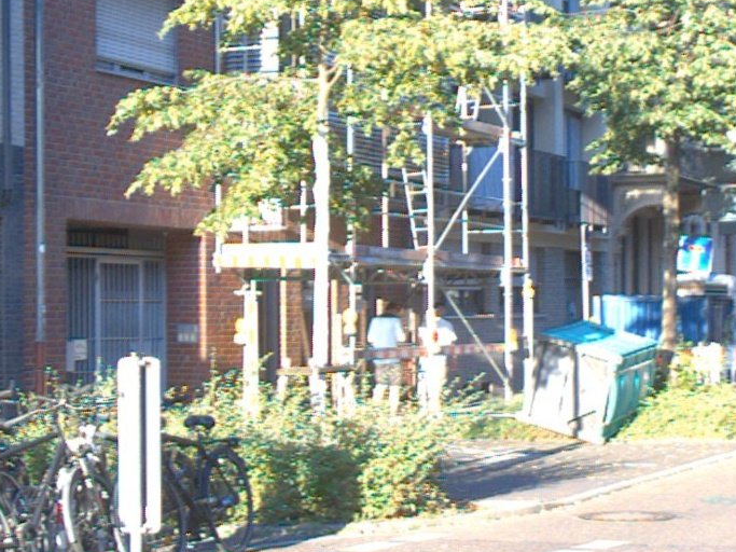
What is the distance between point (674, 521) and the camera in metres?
13.3

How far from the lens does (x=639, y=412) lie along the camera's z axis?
76.4 feet

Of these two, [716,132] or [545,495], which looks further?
[716,132]

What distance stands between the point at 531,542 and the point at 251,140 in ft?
13.4

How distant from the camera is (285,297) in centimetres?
2563

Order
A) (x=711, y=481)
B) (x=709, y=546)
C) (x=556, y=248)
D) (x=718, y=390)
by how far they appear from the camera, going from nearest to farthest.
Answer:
(x=709, y=546) < (x=711, y=481) < (x=718, y=390) < (x=556, y=248)

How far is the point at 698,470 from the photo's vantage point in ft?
59.6

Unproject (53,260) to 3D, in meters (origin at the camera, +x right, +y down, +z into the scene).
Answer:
(-3.69, -0.17, 20.47)

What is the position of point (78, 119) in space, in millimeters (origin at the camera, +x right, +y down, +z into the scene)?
(-3479, -1800, 20987)

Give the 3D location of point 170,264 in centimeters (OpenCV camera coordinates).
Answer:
(-268, -14, 2382)

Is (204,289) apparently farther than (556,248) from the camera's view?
No

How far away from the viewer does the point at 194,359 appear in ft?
77.6

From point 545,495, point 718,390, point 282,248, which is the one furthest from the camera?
point 718,390

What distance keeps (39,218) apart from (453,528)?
845cm

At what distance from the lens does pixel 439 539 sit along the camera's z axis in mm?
12487

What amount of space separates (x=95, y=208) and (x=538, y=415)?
6.18 meters

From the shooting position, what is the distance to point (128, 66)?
22.2 metres

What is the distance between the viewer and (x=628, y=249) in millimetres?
40839

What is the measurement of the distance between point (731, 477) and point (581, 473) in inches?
58.8

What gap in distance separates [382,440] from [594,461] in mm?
5913

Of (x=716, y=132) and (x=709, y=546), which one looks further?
(x=716, y=132)

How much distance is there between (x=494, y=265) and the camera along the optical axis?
2775 cm

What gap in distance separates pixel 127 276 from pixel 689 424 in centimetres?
790
